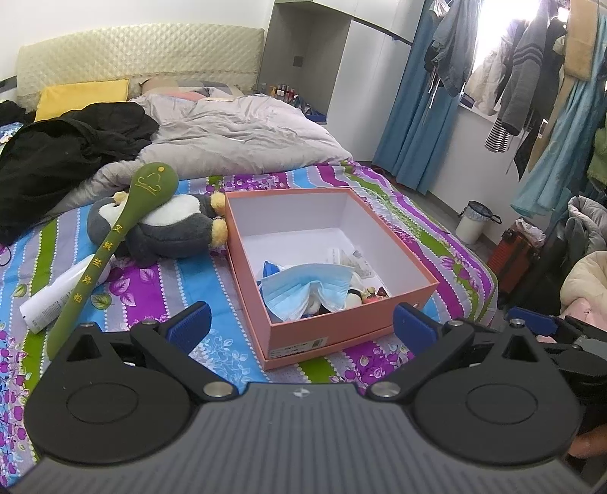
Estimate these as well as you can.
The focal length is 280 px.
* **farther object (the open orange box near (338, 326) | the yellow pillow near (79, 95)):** The yellow pillow
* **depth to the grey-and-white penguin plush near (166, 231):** 49 cm
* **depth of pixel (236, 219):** 62 cm
